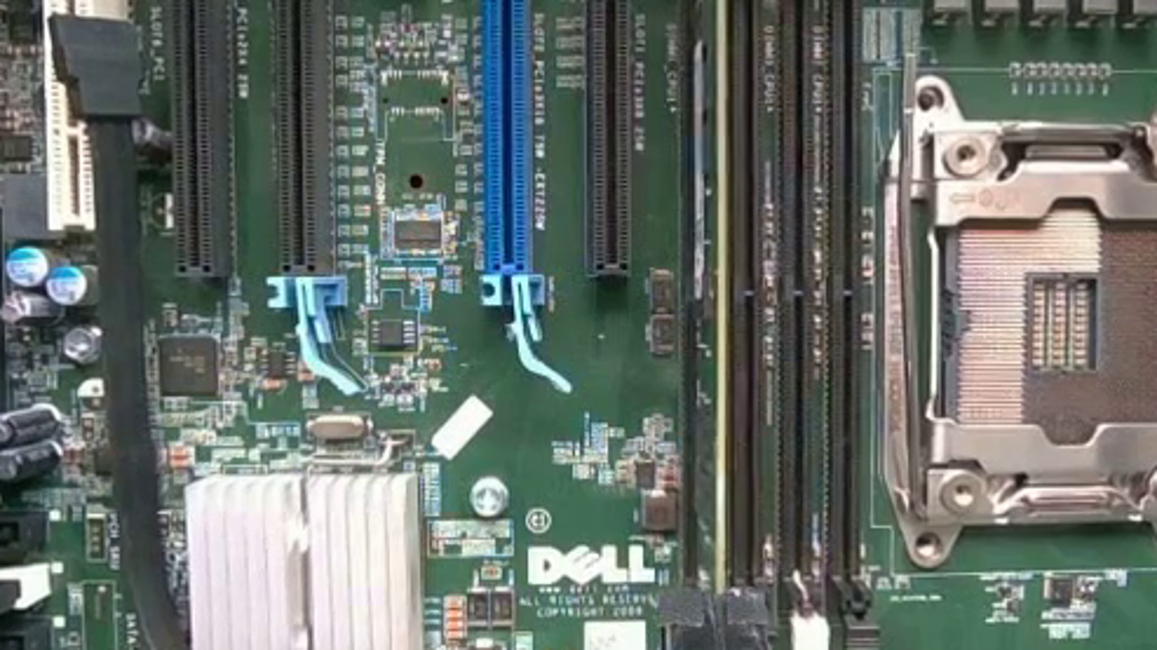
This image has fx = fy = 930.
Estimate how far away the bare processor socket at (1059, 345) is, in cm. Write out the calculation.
True size ≈ 8.4 cm
Endpoints: (1053, 124), (1065, 525)
Size in the image = √((1065 − 1053)² + (525 − 124)²) = 401 px
Distance = focal length × true size / size in the image = 930 × 8.4 / 401 = 19.5 cm
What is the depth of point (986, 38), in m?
0.194
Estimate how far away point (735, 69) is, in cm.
19.0
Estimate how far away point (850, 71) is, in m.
0.191
